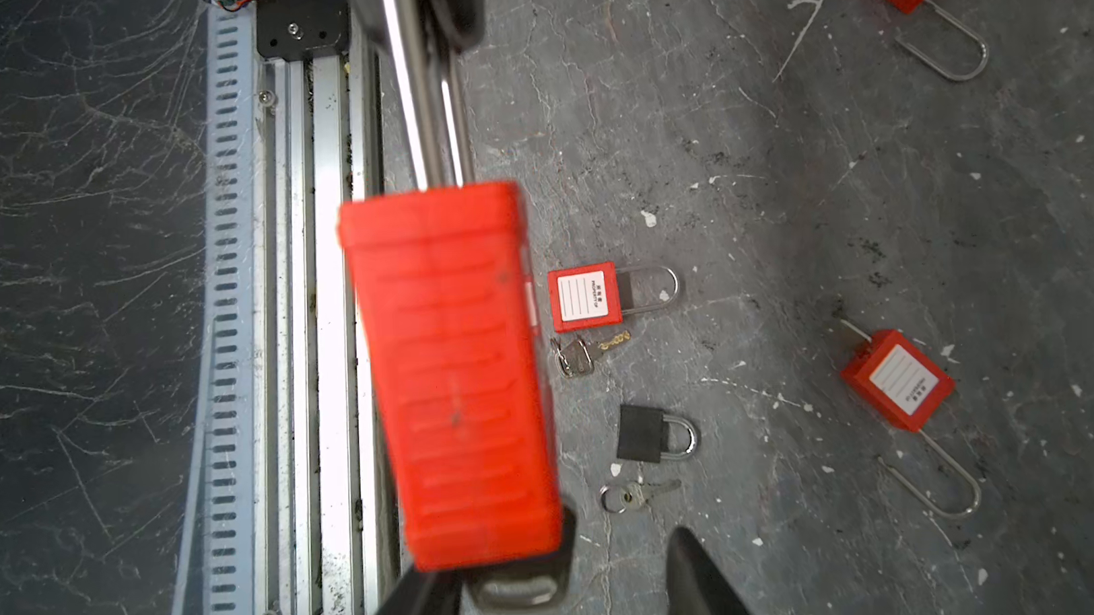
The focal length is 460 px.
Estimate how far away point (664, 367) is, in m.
0.305
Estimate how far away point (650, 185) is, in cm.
32.1
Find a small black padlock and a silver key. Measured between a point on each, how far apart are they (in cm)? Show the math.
Small black padlock: pixel (643, 423), depth: about 29.2 cm
Silver key: pixel (634, 493), depth: about 29.5 cm
Gap across the image: about 4.4 cm
Depth gap = 29.5 - 29.2 = 0.3 cm
Straight-line distance = sqrt(gap across the image^2 + depth gap^2) = sqrt(4.4^2 + 0.3^2) = 4.4 cm
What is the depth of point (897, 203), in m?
0.305
